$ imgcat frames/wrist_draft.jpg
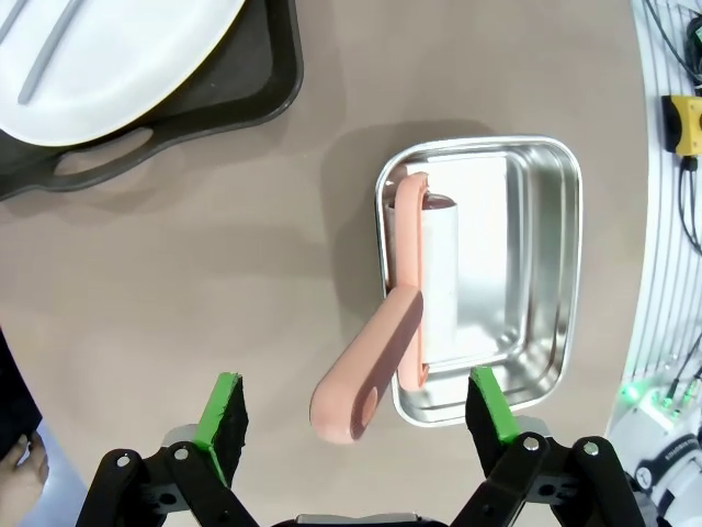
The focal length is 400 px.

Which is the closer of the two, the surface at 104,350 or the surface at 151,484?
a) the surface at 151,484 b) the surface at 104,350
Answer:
a) the surface at 151,484
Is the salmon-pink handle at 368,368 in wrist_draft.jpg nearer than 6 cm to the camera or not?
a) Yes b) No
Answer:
b) No
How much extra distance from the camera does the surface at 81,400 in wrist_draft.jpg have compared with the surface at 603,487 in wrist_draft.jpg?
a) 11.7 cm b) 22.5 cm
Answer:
b) 22.5 cm
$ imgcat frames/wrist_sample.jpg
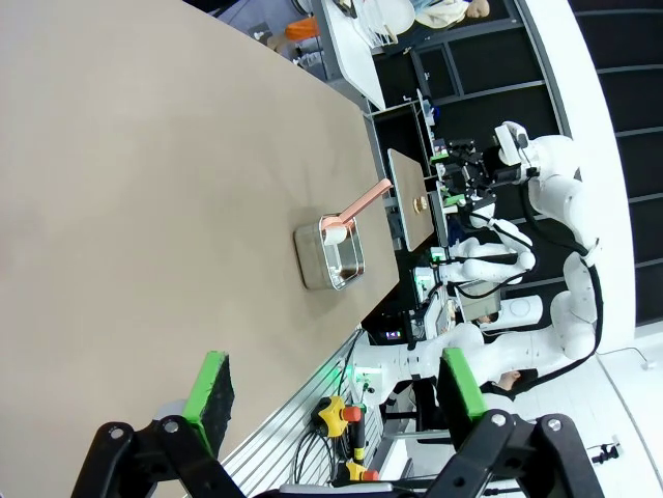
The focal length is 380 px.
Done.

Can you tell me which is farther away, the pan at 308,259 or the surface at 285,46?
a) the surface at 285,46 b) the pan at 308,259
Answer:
a) the surface at 285,46
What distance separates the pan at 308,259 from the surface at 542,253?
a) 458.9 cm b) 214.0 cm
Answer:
a) 458.9 cm
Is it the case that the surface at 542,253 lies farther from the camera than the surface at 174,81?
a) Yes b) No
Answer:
a) Yes
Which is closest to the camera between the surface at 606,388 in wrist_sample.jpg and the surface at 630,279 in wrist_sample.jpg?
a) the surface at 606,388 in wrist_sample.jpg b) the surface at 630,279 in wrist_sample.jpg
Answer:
a) the surface at 606,388 in wrist_sample.jpg
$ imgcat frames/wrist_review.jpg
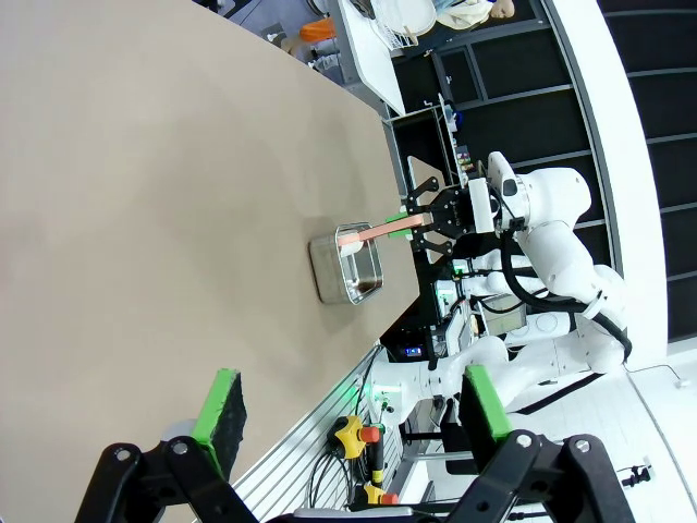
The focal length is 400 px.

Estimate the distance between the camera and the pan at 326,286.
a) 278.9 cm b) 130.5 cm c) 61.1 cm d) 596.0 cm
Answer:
c) 61.1 cm
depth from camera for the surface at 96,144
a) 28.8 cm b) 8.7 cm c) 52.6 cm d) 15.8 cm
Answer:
a) 28.8 cm
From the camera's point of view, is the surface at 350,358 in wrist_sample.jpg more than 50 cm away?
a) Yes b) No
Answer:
a) Yes
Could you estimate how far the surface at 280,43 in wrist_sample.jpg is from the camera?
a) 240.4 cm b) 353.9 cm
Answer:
a) 240.4 cm
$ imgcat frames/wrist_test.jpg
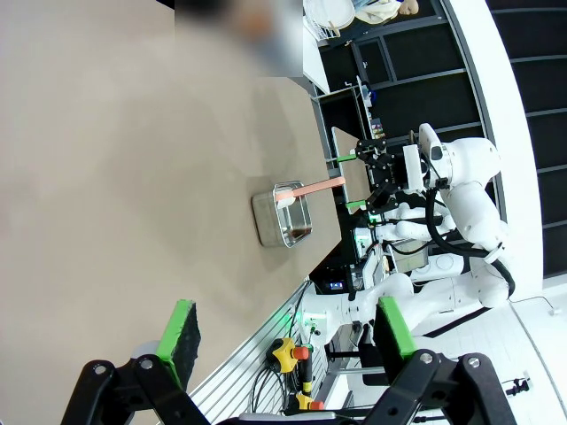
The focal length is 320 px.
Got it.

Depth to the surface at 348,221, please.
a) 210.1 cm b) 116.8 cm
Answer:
a) 210.1 cm
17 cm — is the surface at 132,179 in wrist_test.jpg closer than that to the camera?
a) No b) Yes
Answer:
a) No
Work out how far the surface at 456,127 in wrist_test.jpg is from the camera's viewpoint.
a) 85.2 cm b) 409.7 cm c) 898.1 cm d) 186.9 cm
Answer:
b) 409.7 cm
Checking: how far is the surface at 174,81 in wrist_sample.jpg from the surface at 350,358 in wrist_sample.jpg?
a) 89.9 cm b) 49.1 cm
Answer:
a) 89.9 cm
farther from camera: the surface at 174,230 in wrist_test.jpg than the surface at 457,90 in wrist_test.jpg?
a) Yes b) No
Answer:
b) No
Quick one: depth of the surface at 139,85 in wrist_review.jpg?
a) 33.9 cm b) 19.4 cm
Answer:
a) 33.9 cm
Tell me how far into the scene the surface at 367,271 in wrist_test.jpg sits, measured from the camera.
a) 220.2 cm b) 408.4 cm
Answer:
a) 220.2 cm
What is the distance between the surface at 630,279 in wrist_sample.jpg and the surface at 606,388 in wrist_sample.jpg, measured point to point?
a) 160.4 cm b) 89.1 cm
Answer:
a) 160.4 cm
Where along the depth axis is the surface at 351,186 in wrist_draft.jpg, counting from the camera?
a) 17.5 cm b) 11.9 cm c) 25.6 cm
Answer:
c) 25.6 cm
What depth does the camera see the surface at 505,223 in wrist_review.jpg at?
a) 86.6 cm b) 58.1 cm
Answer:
b) 58.1 cm
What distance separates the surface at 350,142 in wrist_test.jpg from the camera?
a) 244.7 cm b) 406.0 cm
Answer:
a) 244.7 cm
